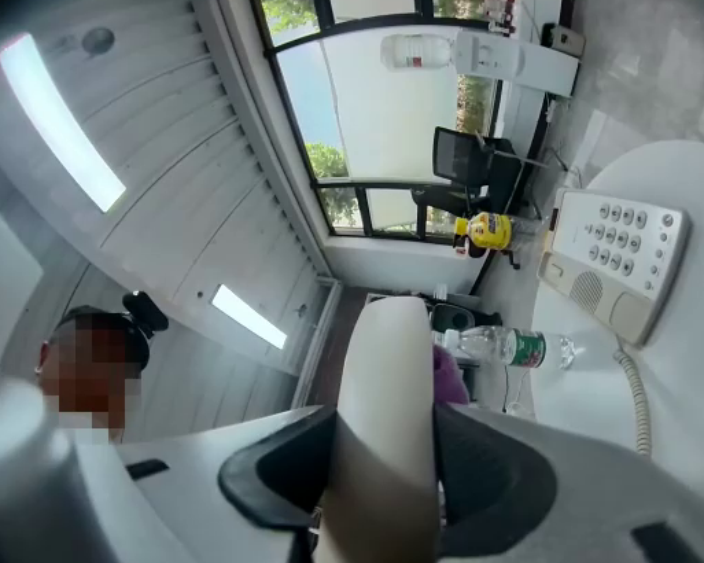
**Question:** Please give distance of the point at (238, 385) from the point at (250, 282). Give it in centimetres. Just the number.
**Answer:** 131.1

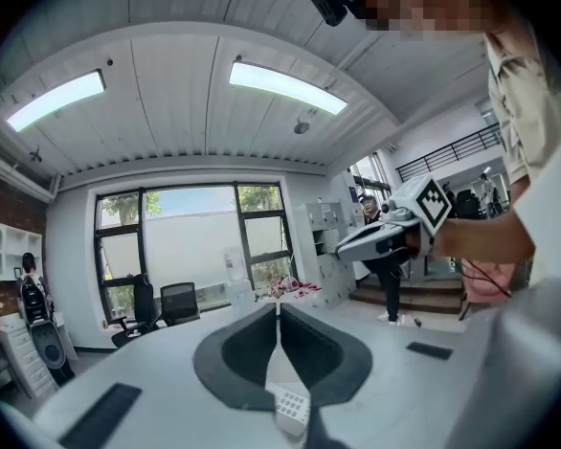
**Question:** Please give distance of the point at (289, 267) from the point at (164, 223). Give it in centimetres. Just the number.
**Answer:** 251.0

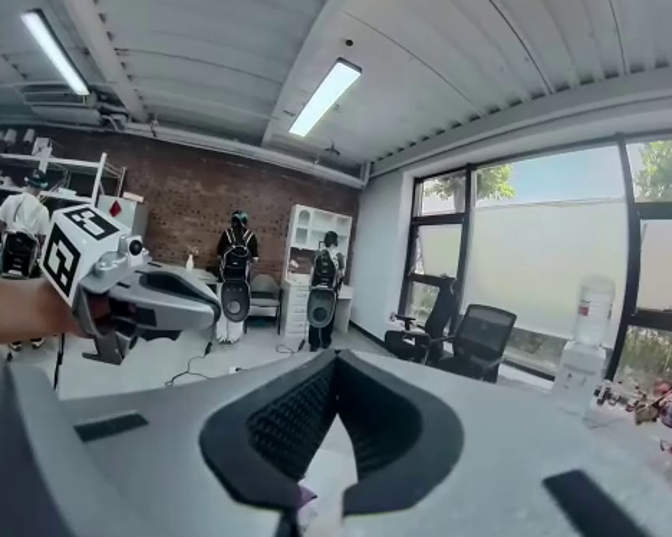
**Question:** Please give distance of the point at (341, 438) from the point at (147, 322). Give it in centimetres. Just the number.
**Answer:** 172.8

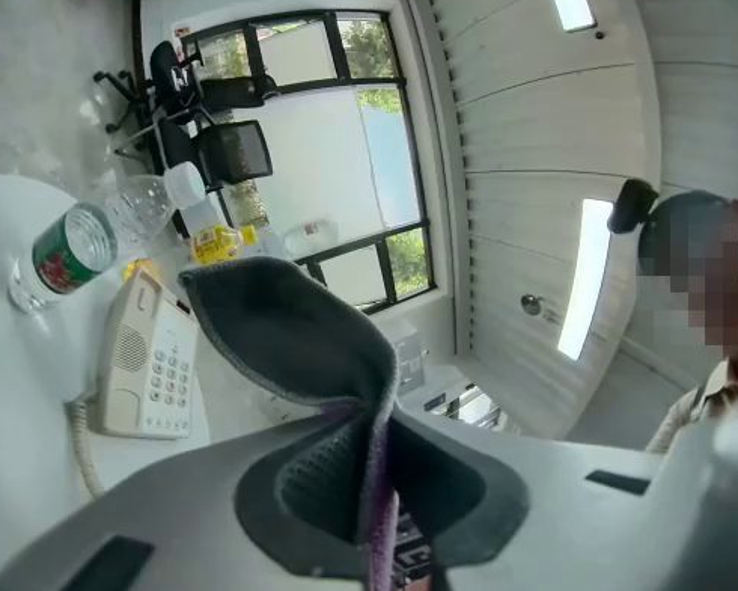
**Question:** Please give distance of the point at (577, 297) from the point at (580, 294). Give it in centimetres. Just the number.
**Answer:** 3.7

